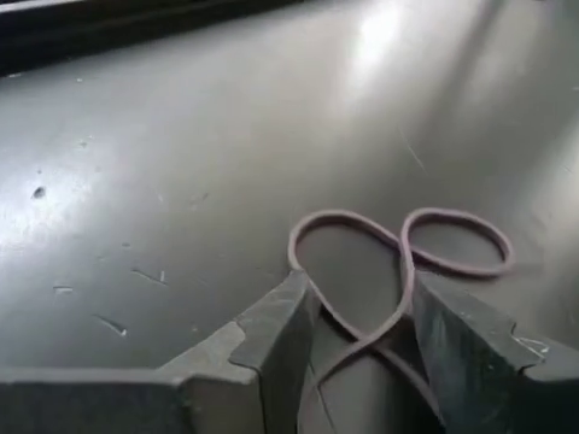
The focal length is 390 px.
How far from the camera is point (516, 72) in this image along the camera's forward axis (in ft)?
0.666

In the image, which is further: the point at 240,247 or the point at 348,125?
the point at 348,125

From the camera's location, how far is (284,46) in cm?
20.4

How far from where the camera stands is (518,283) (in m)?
0.117

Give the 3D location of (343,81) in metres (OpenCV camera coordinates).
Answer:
(0.026, -0.065, 0.186)

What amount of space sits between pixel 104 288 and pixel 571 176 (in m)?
0.179

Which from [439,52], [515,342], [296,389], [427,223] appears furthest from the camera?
[439,52]

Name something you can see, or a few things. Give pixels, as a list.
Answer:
- dark purple band [405,268]

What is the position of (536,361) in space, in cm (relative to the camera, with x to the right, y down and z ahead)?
(3.8, 2.2, 5.7)

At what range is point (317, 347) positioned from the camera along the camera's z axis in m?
0.101

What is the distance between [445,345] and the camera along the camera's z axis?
0.260ft

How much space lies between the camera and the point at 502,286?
0.117 metres

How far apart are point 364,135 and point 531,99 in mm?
99

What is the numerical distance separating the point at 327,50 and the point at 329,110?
0.179 ft

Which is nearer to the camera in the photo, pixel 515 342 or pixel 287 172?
pixel 515 342

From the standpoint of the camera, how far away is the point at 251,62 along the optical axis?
19.3cm

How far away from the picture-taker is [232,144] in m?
0.153

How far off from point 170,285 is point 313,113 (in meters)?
0.092
